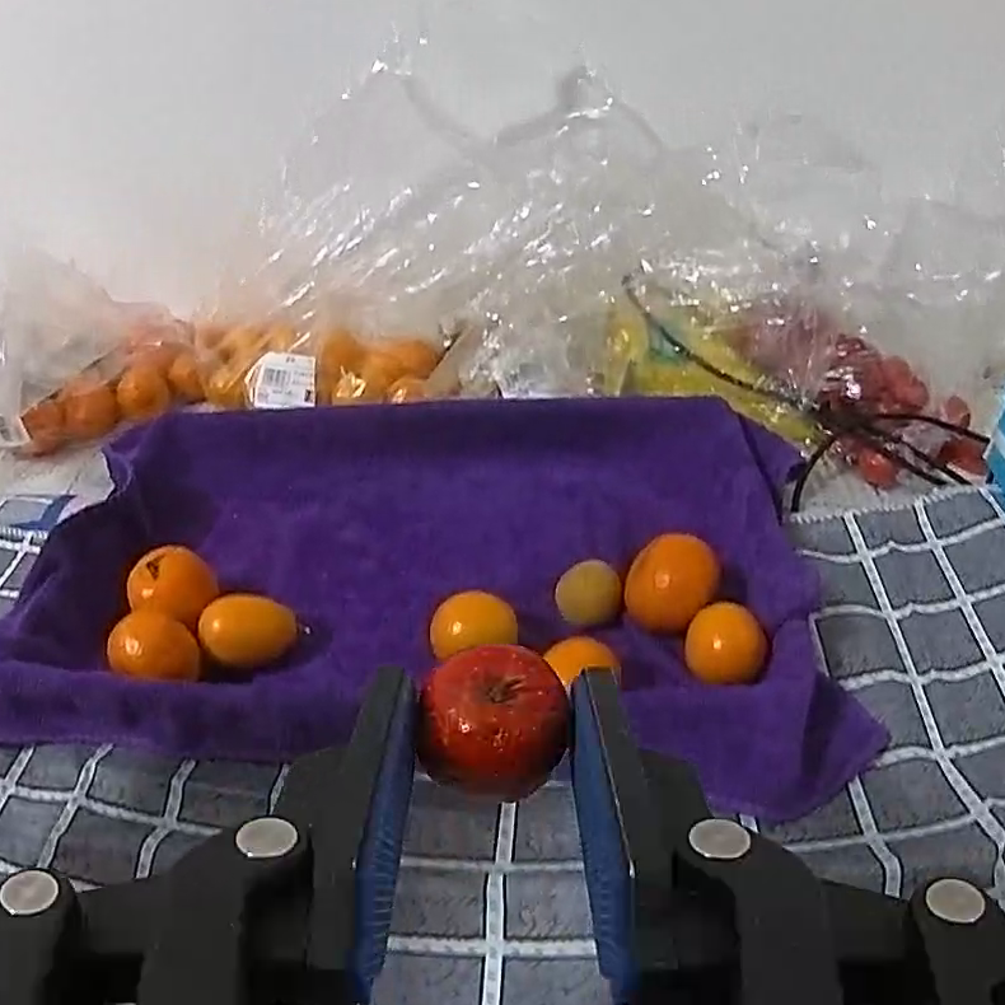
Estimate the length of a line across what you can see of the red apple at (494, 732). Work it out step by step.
Real size ≈ 2.2 cm
Edge pixels: (494, 644), (494, 797)
Size in pixels = 797 − 644 = 153 px
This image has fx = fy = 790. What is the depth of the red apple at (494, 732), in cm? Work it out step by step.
Distance from the camera = focal length × real size ÷ size in pixels = 790 × 2.2 ÷ 153 = 11.4 cm
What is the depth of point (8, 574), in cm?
38.7
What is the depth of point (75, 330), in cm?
43.6
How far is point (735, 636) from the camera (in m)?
0.28
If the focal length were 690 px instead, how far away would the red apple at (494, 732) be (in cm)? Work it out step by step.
Distance from the camera = focal length × real size ÷ size in pixels = 690 × 2.2 ÷ 153 = 9.9 cm
